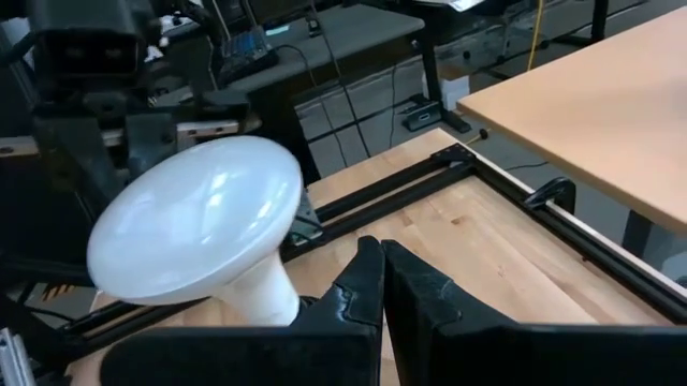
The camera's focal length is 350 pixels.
(1) Which is the more distant of the lightbulb seen at 199,219 and the spot at 574,29?
Solution: The spot at 574,29.
(2) How far away does the spot at 531,237 sit from the point where this was shot (centimetres)?
Solution: 46.6 cm.
(3) In this picture, how far from the camera is the spot at 202,139 (centimetres)?
Solution: 26.5 cm.
(4) Guess how far the spot at 294,175 is from the lens. I need it in centimetres.
Solution: 16.8 cm.
